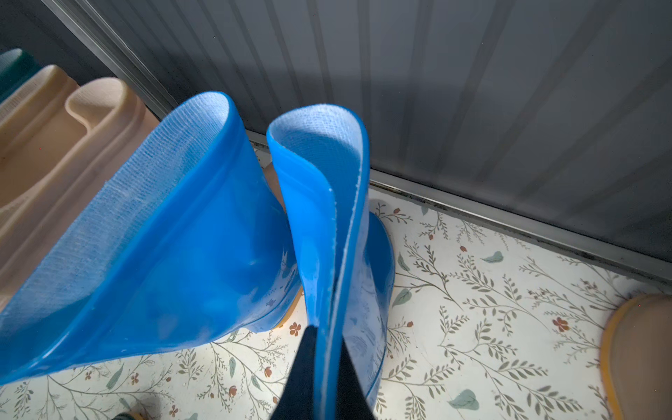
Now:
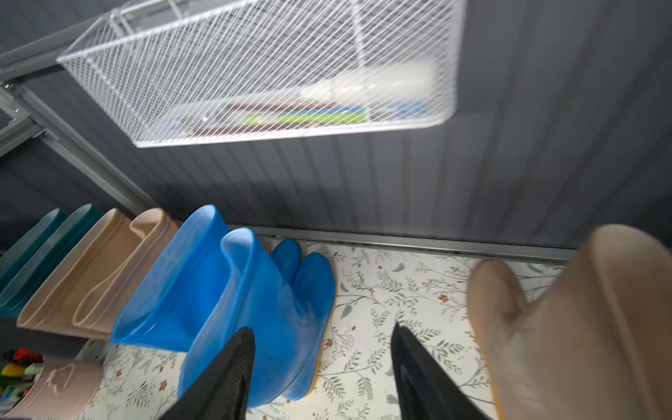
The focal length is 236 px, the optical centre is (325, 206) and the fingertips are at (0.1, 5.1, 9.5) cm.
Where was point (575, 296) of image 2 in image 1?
out of view
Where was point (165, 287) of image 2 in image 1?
[117, 255]
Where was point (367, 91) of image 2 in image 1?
out of view
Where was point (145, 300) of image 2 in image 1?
[73, 279]
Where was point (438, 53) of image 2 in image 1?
out of view
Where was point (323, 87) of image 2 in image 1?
out of view
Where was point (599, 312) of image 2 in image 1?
out of view
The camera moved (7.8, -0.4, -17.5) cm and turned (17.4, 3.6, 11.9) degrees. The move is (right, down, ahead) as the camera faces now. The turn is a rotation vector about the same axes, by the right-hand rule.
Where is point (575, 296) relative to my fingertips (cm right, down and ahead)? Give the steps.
Same point in image 1: out of view, so can't triangulate
Depth: about 18.0 cm
Right of the camera: about 19.2 cm
Down from the camera: about 6.5 cm
Offset = (right, down, depth) - fingertips = (19.2, 6.5, 18.0) - (0.1, 5.1, 9.5) = (19.1, 1.4, 8.5) cm
Would closing now pinch that exact spot? no
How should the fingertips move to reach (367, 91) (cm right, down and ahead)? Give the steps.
Same point in image 1: out of view, so can't triangulate
Depth: about 20.7 cm
Right of the camera: about 3.7 cm
Down from the camera: about -9.4 cm
Offset = (right, down, depth) - fingertips = (3.7, -9.4, 20.7) - (0.1, 5.1, 9.5) = (3.6, -14.5, 11.2) cm
Would closing now pinch that exact spot? no
